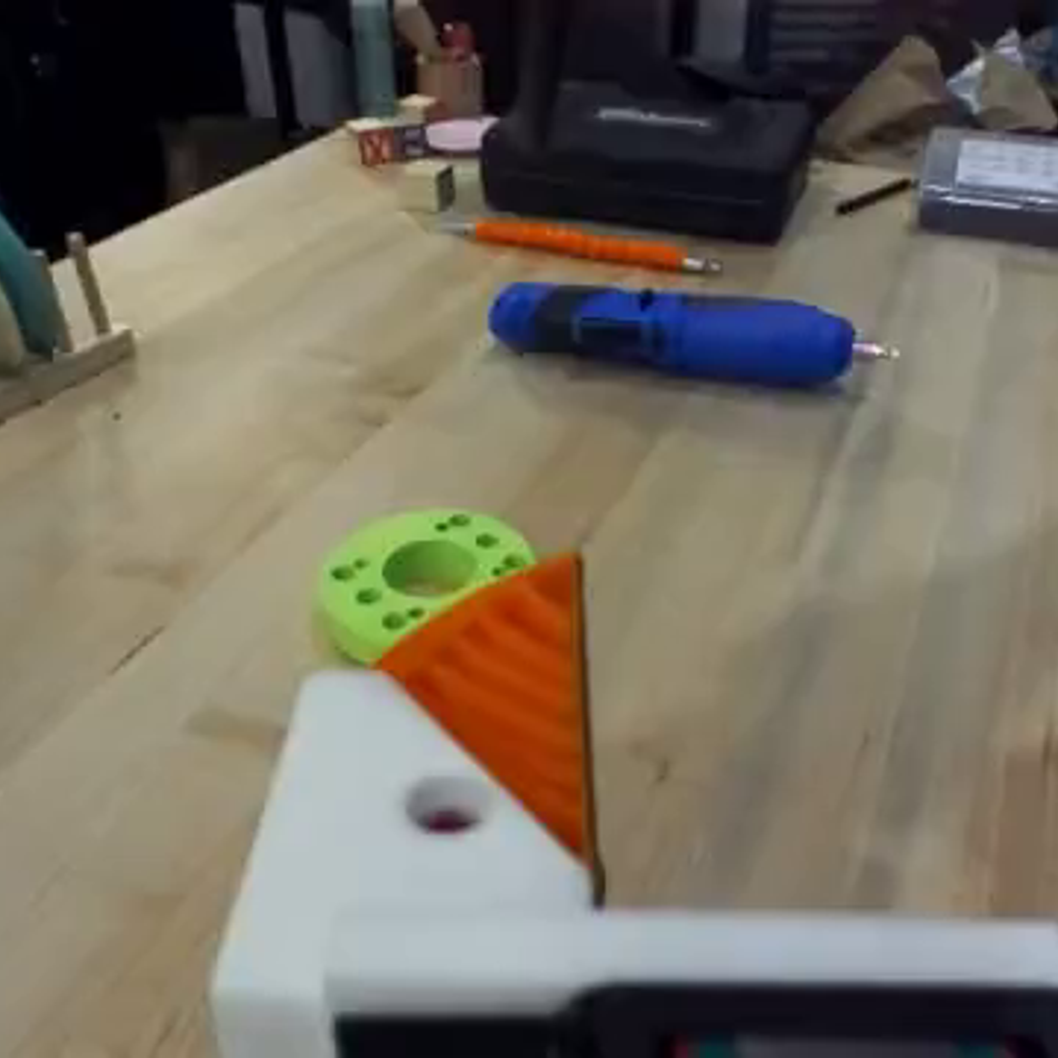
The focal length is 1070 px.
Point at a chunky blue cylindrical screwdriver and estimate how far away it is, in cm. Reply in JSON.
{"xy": [665, 333], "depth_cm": 58.9}
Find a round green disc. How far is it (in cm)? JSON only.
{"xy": [424, 574], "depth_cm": 45.4}
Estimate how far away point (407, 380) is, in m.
0.604
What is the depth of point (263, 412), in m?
0.575
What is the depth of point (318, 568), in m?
0.467
